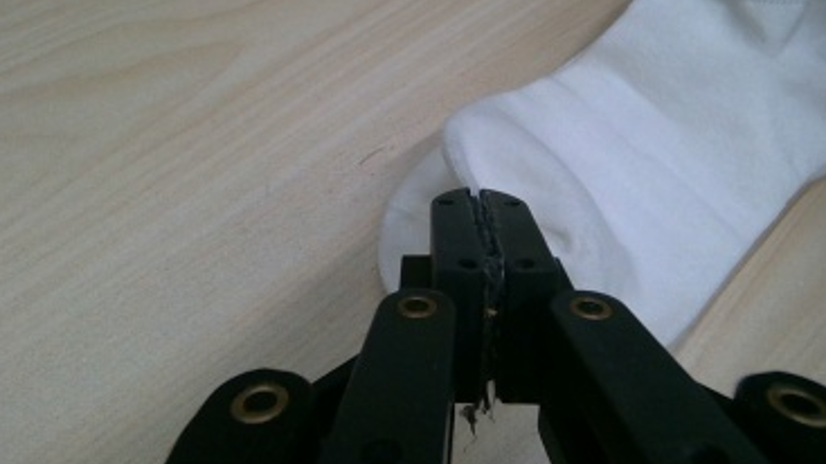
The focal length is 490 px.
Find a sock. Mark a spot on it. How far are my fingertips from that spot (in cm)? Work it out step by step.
Where the fingertips would meet: at (476, 239), depth: about 11.4 cm
Sock: at (658, 147), depth: about 15.9 cm
Forward = object depth - fingertip depth = 15.9 - 11.4 = 4.5 cm
Right of the fingertips: about 6.3 cm
Down from the fingertips: about -2.7 cm
Distance = sqrt(forward^2 + right^2 + down^2) = sqrt(4.5^2 + 6.3^2 + (-2.7)^2) = 8.2 cm
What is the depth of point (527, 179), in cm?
11.6
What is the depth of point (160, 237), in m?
0.130
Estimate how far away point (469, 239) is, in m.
0.087
